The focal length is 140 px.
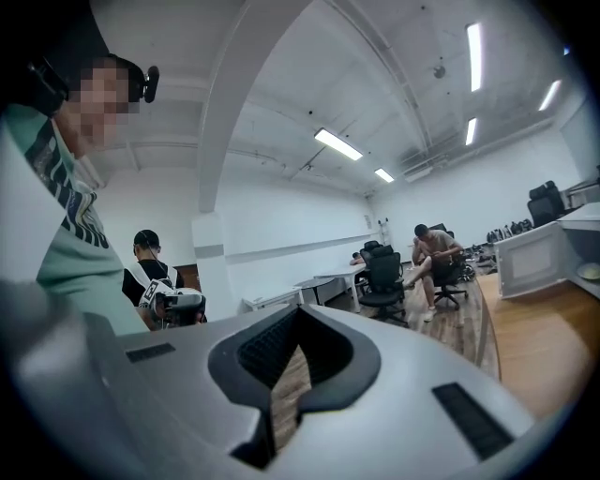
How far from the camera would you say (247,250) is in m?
2.357

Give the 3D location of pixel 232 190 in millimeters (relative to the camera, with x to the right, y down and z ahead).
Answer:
(-1279, -855, 2426)

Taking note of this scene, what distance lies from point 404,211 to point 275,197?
4.710 metres

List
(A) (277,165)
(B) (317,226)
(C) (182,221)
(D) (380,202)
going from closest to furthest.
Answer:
1. (C) (182,221)
2. (A) (277,165)
3. (B) (317,226)
4. (D) (380,202)

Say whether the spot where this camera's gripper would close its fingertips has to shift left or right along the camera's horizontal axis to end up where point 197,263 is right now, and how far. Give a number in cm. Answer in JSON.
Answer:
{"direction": "left", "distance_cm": 146.5}

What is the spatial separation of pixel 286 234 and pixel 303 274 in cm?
89.6

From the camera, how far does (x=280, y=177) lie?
3141mm

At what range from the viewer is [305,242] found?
10.211 ft

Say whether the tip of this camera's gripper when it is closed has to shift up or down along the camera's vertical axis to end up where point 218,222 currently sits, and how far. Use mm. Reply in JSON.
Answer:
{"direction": "up", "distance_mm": 257}

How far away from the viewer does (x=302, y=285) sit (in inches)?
95.82

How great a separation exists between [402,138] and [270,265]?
4.453 metres

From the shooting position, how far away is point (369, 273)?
229.9 cm

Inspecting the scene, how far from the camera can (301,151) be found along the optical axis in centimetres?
271.3

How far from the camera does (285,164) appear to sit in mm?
2673

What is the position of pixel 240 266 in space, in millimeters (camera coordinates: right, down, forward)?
(-1024, 506, 2240)

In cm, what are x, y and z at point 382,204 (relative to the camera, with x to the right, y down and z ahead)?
(332.3, -129.8, 525.9)

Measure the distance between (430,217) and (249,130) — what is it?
5.707 m

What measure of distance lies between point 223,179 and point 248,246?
1.349 m

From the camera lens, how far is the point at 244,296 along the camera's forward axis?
214.7cm

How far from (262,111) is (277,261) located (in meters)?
2.544

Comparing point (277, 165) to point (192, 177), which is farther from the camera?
point (277, 165)

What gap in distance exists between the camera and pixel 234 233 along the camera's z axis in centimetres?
229.4

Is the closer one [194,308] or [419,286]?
[194,308]

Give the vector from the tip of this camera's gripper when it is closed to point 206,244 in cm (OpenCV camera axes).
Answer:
(-129.8, 5.2, 163.1)

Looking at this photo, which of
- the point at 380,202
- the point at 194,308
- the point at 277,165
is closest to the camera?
the point at 194,308

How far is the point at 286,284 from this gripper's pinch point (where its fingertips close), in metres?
2.687

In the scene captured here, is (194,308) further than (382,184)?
No
